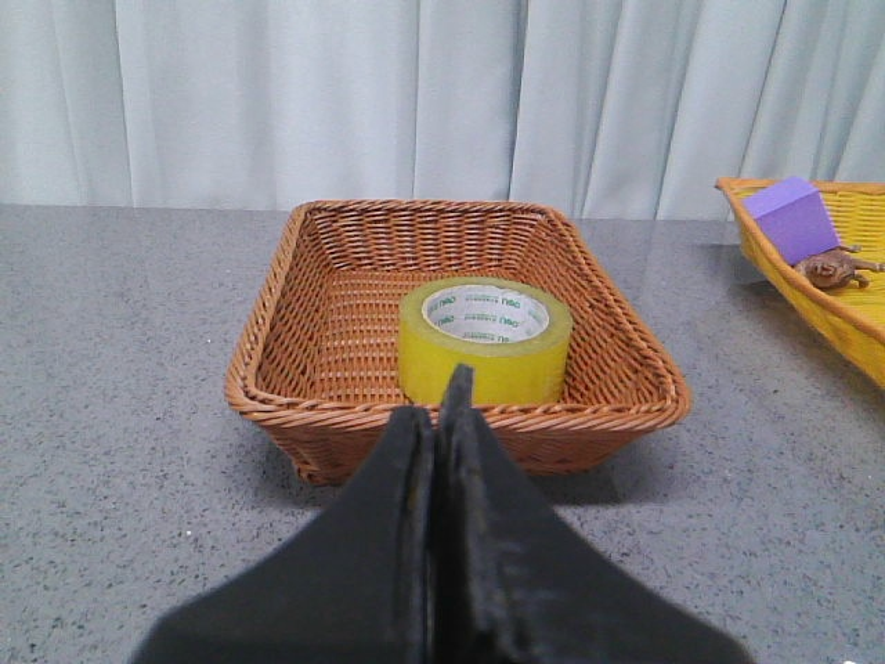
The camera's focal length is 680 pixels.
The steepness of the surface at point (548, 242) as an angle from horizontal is 65 deg.
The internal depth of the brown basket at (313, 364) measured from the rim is 2in.
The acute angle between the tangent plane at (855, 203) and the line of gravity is 14 deg.
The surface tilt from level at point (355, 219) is 76 deg.
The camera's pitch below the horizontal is 28 deg.
